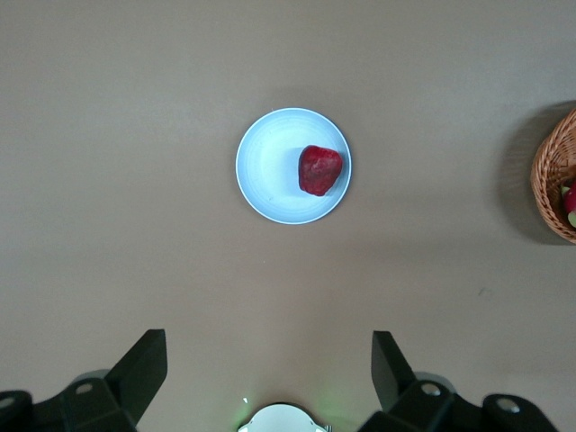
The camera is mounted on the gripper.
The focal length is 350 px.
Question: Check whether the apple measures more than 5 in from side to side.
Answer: no

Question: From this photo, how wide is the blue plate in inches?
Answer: approx. 8.0 in

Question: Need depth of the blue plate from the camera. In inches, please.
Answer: approx. 24.6 in

